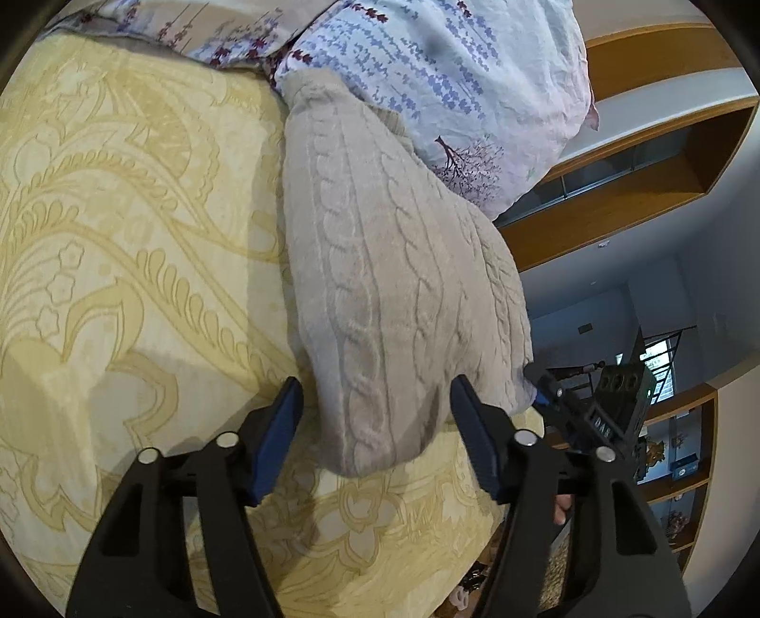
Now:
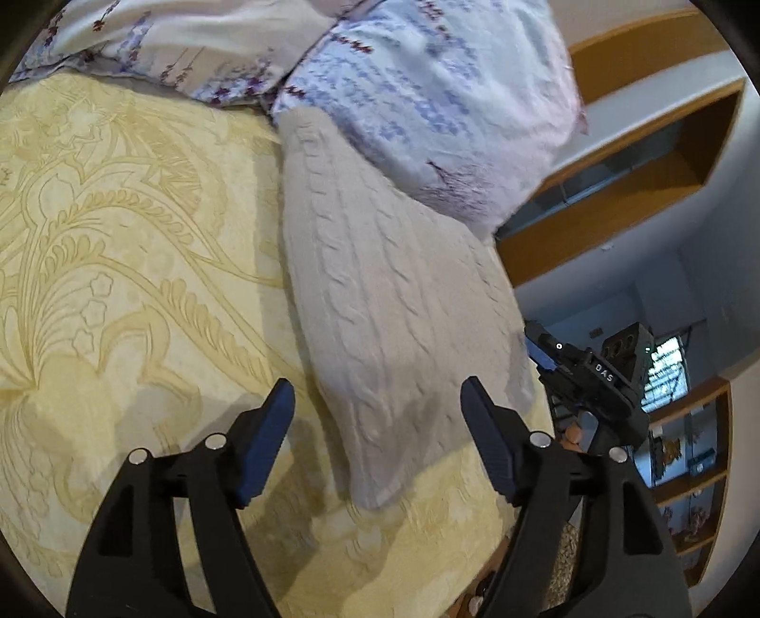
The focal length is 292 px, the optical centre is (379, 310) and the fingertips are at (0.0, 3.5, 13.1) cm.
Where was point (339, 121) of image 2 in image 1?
[348, 86]
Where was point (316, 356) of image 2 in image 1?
[310, 340]
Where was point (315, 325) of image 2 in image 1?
[311, 303]
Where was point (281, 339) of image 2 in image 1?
[273, 321]
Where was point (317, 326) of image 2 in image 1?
[312, 304]
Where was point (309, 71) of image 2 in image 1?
[319, 36]
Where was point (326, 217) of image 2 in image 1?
[330, 180]
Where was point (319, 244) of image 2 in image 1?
[321, 210]
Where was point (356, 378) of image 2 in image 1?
[351, 362]
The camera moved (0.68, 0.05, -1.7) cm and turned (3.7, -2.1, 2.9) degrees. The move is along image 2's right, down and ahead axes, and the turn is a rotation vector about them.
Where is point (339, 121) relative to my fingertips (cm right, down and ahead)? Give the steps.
Same point in image 1: (348, 86)
Lens distortion: too large to triangulate
Depth by eye ~ 20.7 cm
Right of the camera ~ -3.3 cm
Down from the camera ~ -15.9 cm
Offset = (right, down, depth) - fingertips = (-3.3, -15.9, 20.7) - (0.0, 3.5, 13.1) = (-3.3, -19.4, 7.6) cm
Would closing now pinch that exact spot? no
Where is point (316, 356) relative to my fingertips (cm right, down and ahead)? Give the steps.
Same point in image 1: (310, 340)
Lens distortion: small
Corrected for the turn = (310, 340) rotated by (-3.7, 2.1, -2.9) degrees = (323, 362)
Disparity in x = 323 - 316 = 7 px, too small to triangulate
Depth by eye ~ 12.9 cm
Right of the camera = (x - centre x) * depth / focal length = (316 - 379) * 12.9 / 292 = -2.8 cm
Down from the camera = (y - centre y) * depth / focal length = (356 - 310) * 12.9 / 292 = 2.0 cm
Offset = (right, down, depth) - fingertips = (-2.8, 2.0, 12.9) - (0.0, 3.5, 13.1) = (-2.8, -1.5, -0.2) cm
Would closing now pinch that exact spot? maybe
